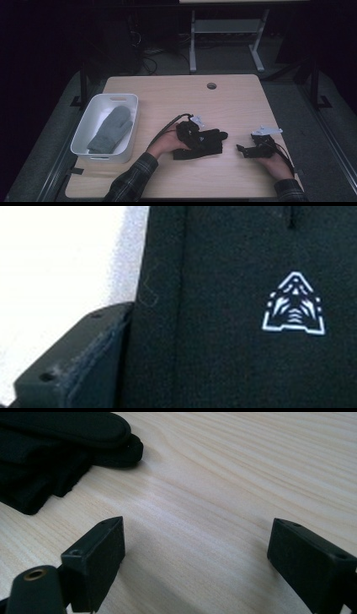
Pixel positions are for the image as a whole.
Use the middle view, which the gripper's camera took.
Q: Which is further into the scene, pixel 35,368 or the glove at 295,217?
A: Looks like the glove at 295,217.
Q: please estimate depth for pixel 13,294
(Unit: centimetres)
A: Maybe 11.8 cm.
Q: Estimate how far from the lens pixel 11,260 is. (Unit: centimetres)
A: Roughly 12.1 cm.
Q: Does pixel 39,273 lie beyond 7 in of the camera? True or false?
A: false
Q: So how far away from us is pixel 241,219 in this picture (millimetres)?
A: It's roughly 95 mm from the lens.
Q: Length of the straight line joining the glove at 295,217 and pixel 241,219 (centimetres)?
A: Just about 1.4 cm.
